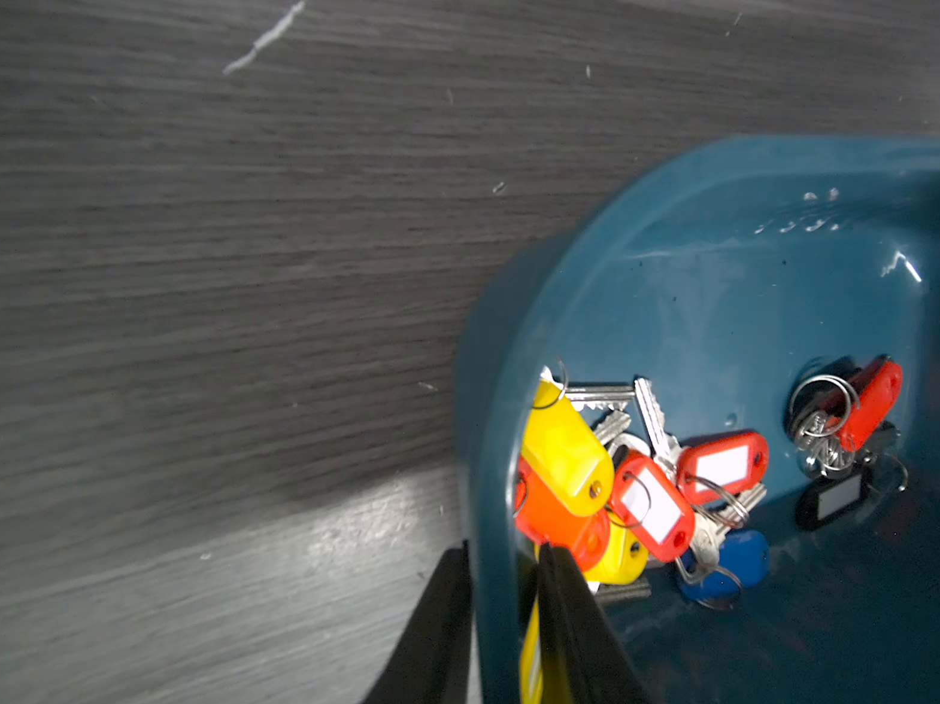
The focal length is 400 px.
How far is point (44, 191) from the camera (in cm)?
8.0
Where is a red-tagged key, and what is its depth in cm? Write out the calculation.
Pixel: (651, 506)
Opposite edges: (628, 527), (674, 485)
Apparent size = sqrt((674 - 628)^2 + (527 - 485)^2) = 62 px
Real size: about 2.0 cm
Distance = focal length * real size / apparent size = 400 * 2.0 / 62 = 12.9 cm
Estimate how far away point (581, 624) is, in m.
0.068
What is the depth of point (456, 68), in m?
0.103
